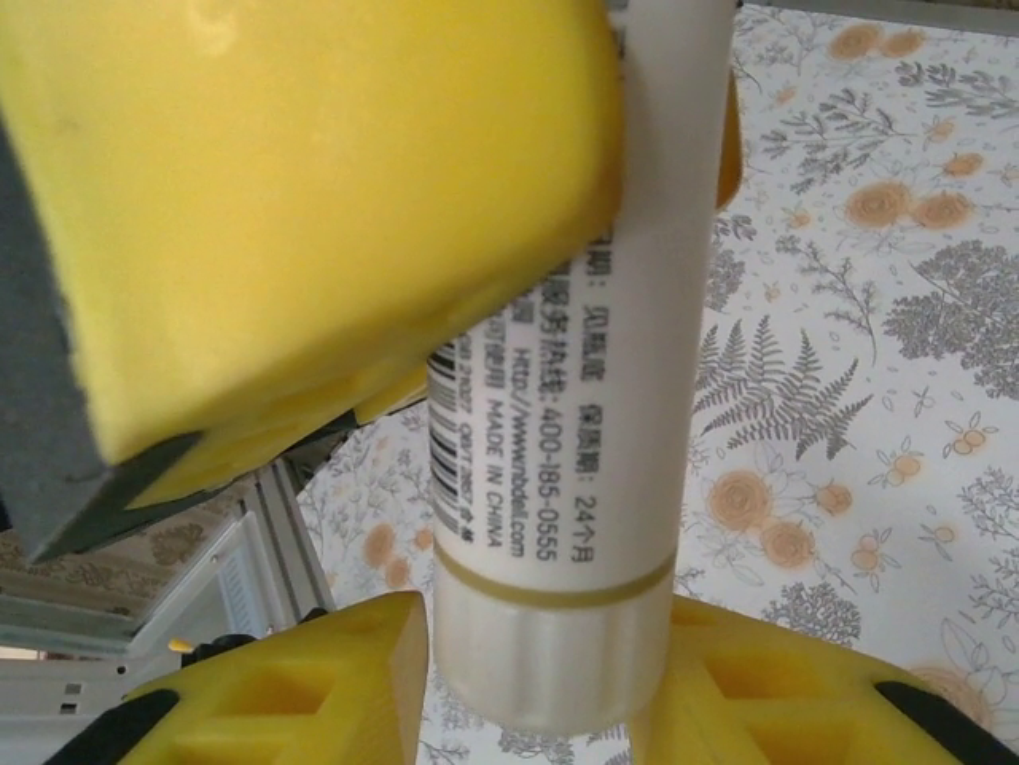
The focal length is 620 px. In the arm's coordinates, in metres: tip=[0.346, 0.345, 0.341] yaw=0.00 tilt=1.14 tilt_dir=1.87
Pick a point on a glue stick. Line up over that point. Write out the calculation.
Glue stick: at (597, 353)
Spot straight below the gripper: (522, 619)
Offset right in the picture ≈ 0.037 m
Offset up in the picture ≈ 0.003 m
Picture right, in the arm's axes = (cos(yaw), sin(yaw)) = (cos(0.00), sin(0.00)) = (1.000, 0.000)
Picture up, in the arm's axes = (-sin(yaw), cos(yaw)) = (0.000, 1.000)
Move = offset right * picture right + offset up * picture up = 0.037 * (1.000, 0.000) + 0.003 * (0.000, 1.000) = (0.037, 0.003) m
Goal = tip + move = (0.346, 0.345) + (0.037, 0.003) = (0.383, 0.348) m
Length of the move = sqrt(0.037^2 + 0.003^2) = 0.037 m
Lined up to begin with (within 0.02 m)? 0.037 >= 0.02, so no
